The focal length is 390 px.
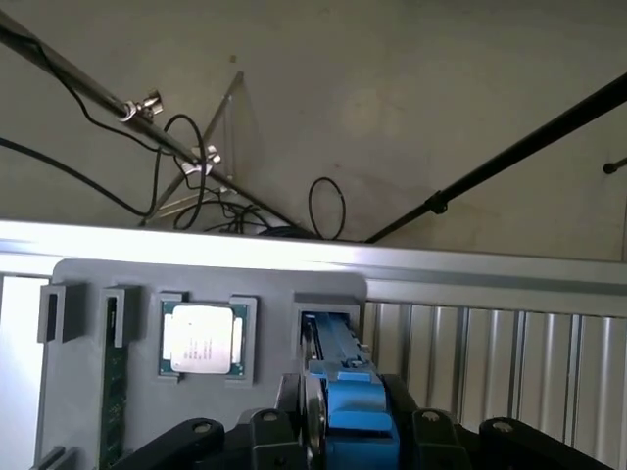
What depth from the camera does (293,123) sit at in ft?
3.628

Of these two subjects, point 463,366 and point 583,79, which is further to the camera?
point 583,79

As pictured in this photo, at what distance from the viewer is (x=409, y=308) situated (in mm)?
265

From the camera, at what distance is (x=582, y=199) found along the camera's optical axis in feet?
3.696

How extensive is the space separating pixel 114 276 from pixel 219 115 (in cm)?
70.8

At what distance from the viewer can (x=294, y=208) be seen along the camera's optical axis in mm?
1097

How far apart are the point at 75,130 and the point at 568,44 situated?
1.469 metres

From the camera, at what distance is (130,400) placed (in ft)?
0.831

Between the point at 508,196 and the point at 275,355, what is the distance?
1.072 meters

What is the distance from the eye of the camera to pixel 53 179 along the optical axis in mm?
1084

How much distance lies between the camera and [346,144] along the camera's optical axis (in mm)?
1109

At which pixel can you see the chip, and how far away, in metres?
(201, 338), 0.240 metres

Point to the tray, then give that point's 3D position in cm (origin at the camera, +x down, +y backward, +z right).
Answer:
[265, 295], at (3.7, -25.5, -3.1)

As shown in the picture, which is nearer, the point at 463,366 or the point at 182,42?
the point at 463,366

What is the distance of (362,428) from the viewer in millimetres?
99

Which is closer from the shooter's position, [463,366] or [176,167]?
[463,366]

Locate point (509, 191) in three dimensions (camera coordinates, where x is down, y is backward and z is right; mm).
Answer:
(-141, -1122, 577)

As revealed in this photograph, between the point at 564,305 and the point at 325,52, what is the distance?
1.043m

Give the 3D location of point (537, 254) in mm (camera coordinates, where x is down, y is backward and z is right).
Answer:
(43, -1117, 655)
